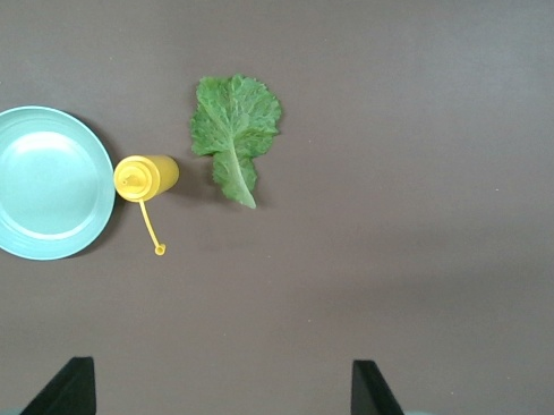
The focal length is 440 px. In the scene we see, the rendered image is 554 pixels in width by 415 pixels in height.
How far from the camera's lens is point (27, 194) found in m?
0.563

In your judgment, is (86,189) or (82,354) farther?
(82,354)

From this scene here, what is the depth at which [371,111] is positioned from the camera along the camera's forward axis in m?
0.585

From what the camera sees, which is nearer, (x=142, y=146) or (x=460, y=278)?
(x=142, y=146)

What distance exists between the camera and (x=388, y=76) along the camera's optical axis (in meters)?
0.580

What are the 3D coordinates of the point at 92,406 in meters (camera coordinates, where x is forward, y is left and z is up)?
(0.148, 0.064, -0.069)

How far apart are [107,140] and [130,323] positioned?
0.256 metres

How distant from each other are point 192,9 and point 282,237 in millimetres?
318

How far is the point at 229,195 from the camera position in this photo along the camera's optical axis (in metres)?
0.564

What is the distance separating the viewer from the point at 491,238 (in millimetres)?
621

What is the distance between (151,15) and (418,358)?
0.596m

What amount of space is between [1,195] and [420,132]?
1.846ft

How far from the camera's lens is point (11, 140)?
550 mm

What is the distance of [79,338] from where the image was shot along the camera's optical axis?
1.979 feet

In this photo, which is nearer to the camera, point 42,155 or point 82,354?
point 42,155

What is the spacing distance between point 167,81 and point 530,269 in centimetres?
56.4

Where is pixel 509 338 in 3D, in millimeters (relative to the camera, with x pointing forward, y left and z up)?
(644, -335, -189)

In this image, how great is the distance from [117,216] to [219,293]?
0.573ft

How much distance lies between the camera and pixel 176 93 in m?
0.566

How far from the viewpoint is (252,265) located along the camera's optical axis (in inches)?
23.81

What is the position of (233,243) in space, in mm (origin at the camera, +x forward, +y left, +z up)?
(599, 59, -49)
